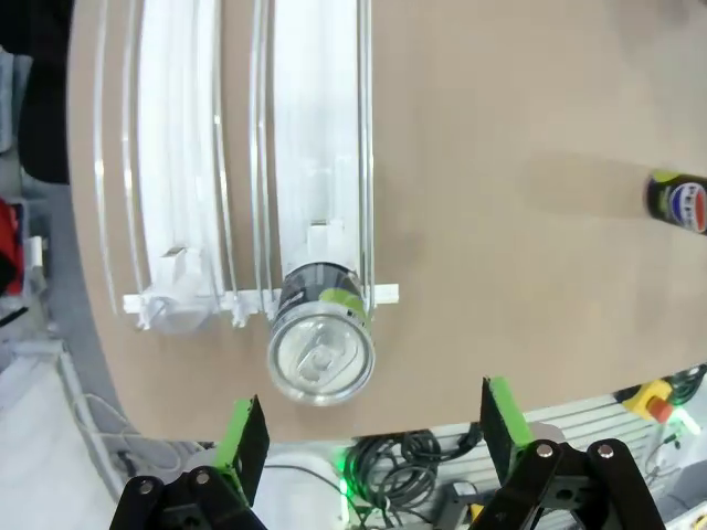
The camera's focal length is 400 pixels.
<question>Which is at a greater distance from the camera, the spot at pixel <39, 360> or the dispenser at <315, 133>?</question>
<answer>the spot at pixel <39, 360></answer>
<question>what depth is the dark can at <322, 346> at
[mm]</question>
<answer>About 198 mm from the camera.</answer>
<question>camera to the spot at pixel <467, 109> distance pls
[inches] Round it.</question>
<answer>The depth is 12 in.</answer>
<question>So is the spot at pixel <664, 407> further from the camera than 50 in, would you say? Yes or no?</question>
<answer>No</answer>
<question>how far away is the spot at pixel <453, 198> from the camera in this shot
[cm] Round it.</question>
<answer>Around 33 cm.</answer>
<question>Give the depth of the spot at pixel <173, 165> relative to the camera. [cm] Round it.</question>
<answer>The depth is 29 cm.</answer>
